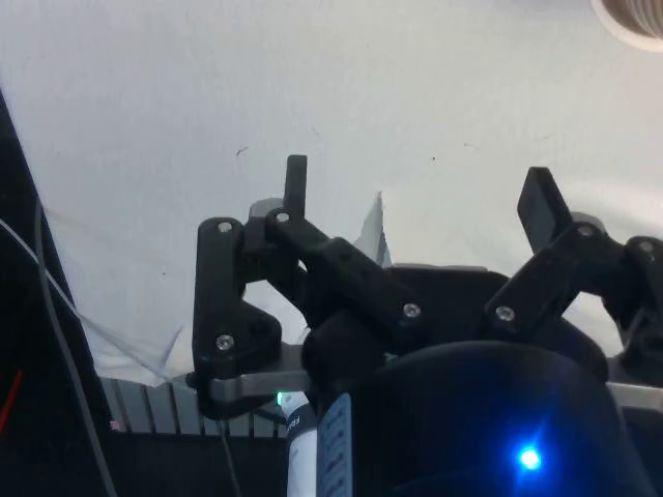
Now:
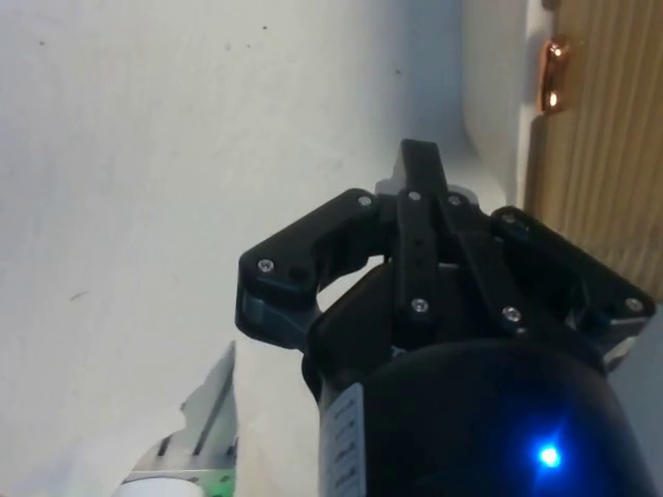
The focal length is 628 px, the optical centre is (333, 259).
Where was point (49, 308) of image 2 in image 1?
[220, 163]
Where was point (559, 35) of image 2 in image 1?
out of view
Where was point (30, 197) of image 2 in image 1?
[185, 61]
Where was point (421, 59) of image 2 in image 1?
out of view
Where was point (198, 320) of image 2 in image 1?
[343, 171]
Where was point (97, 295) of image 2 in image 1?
[255, 150]
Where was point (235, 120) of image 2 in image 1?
out of view
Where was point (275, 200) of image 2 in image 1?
[387, 39]
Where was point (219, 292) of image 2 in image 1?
[355, 142]
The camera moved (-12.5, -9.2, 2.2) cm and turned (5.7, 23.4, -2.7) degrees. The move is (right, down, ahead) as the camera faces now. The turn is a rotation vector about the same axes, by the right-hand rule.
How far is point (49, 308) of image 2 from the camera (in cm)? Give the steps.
Match in image 1: (220, 163)
Lens distortion: small
With the camera's turn undone = (220, 163) rotated by (-5.7, -23.4, 2.7) degrees = (-77, 203)
Parallax in x = -77 - 49 = -126 px
Pixels from centre = -77 - 333 = -410 px
Depth = (focal length * move right - pixels from centre * move ahead) / parallax = (628 * (-12.5) - (-410) * 2.2) / (-126) = (-7850 - (-902)) / (-126) = -6948 / (-126) = 55.1 cm
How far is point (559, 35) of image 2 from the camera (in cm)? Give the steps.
Match in image 1: out of view, so can't triangulate
Depth by eye ~ 31.7 cm
